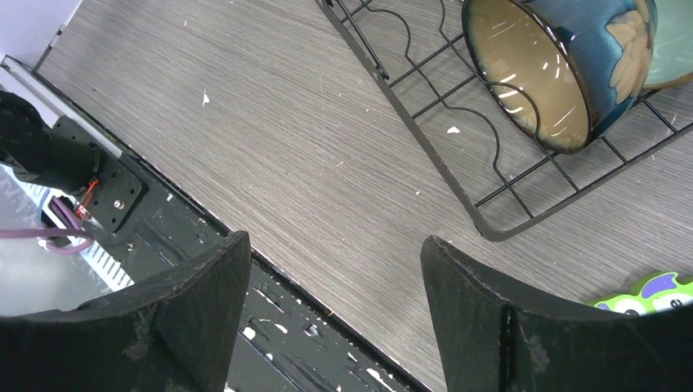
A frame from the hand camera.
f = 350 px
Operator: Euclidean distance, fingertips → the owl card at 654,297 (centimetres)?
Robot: About 22.3cm.
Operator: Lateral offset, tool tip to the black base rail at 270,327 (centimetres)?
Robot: It's 6.3cm left.
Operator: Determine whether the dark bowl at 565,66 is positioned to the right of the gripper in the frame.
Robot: Yes
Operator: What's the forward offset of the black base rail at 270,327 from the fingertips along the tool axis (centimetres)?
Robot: Around 3.7cm forward.
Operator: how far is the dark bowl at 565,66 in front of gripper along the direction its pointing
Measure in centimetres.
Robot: Approx. 8.3cm.
